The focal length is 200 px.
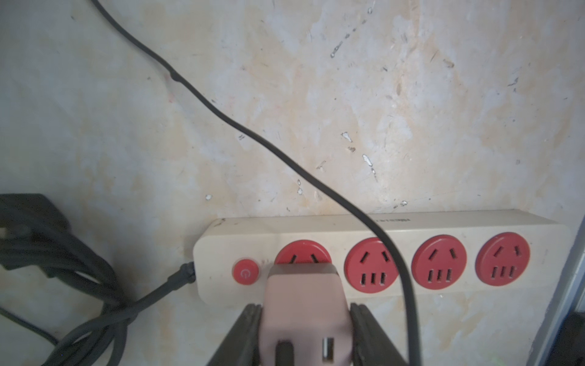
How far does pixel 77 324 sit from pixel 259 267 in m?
0.142

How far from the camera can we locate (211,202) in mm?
133

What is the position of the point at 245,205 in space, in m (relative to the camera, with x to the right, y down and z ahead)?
(-0.035, 0.008, 0.136)

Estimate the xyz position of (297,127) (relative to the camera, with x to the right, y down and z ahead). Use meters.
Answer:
(0.000, -0.038, 0.128)

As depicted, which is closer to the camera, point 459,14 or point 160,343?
point 459,14

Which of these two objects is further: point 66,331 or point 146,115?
point 66,331

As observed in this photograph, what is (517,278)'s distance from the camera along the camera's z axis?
0.455 feet

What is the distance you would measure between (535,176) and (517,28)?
0.097 m

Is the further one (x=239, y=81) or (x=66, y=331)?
(x=66, y=331)

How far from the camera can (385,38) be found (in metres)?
0.122

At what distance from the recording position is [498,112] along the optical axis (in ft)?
0.457

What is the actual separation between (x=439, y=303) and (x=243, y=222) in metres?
0.172

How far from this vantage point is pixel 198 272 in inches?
4.61

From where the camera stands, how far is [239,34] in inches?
4.47

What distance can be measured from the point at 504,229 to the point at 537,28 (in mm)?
121

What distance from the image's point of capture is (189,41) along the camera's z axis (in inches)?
4.41

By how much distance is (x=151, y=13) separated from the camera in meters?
0.108

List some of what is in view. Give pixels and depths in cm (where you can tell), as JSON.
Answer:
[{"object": "red button", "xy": [245, 272], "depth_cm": 11.6}, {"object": "thin black cable", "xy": [285, 159]}, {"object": "power strip", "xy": [411, 226], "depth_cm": 12.9}, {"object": "dusty-pink USB adapter", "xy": [301, 291], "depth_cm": 8.9}]
